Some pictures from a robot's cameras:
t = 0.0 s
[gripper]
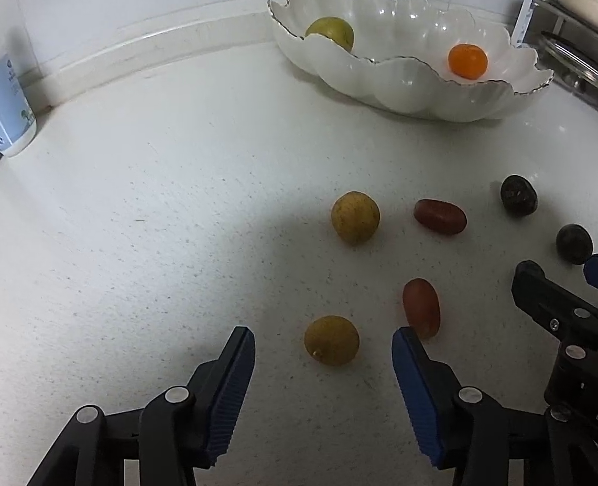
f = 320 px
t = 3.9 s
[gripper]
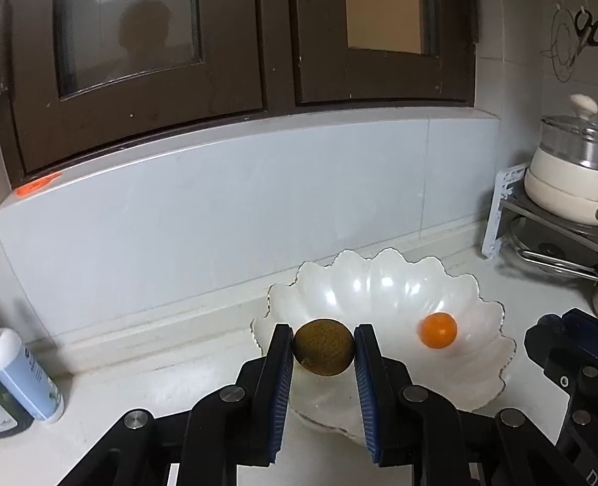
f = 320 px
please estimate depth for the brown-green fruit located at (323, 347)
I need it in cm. About 11.3 centimeters.
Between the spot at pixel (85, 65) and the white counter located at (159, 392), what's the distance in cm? About 41.1 centimeters.
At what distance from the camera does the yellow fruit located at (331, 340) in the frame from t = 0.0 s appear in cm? About 12.7 centimeters.
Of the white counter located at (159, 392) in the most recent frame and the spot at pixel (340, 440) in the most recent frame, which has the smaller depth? The spot at pixel (340, 440) in the most recent frame.
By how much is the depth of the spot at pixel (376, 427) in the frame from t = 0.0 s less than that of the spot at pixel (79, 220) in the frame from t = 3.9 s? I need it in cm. 18.0 centimeters.
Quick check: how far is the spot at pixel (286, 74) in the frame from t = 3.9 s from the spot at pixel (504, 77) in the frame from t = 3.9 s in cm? About 38.7 centimeters.
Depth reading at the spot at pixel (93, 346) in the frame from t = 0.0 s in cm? About 14.0 centimeters.
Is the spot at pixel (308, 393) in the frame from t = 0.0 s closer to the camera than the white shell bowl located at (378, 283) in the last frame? Yes.
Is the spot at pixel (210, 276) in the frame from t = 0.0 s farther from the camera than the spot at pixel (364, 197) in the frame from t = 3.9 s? No.
